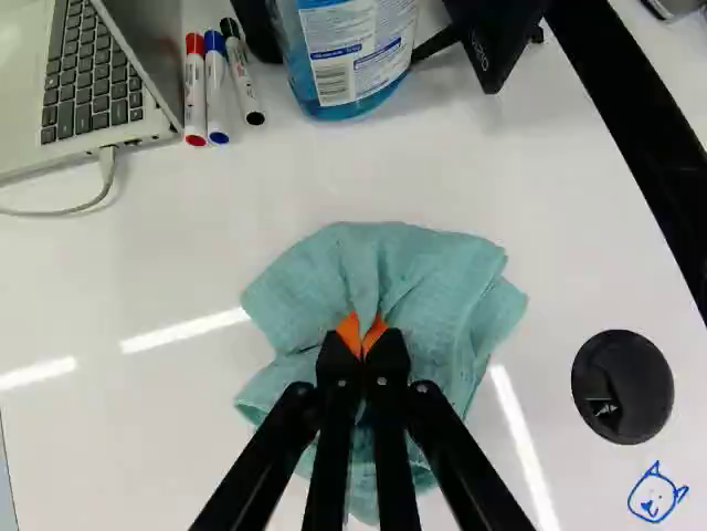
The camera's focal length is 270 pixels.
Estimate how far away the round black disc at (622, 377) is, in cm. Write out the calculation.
Actual size ~ 9.0 cm
Endpoints: (622, 330), (622, 444)
Size in the image = 444 - 330 = 114 px
Distance from the camera = focal length * actual size / size in the image = 270 * 9.0 / 114 = 21.3 cm
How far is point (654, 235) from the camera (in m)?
0.234
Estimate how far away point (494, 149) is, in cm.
24.9
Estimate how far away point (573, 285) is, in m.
0.225
